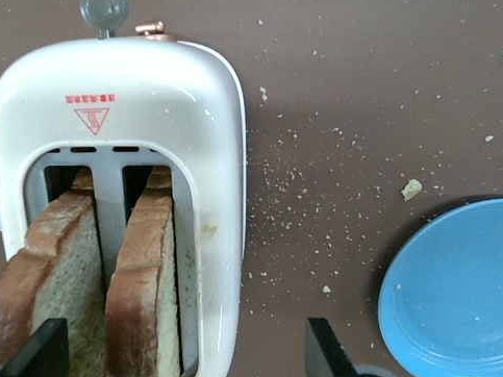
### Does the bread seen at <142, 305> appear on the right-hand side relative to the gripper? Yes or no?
no

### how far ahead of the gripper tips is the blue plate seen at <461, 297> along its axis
20.4 centimetres

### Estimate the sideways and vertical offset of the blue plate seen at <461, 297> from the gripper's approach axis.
right 24.2 centimetres, then down 7.1 centimetres

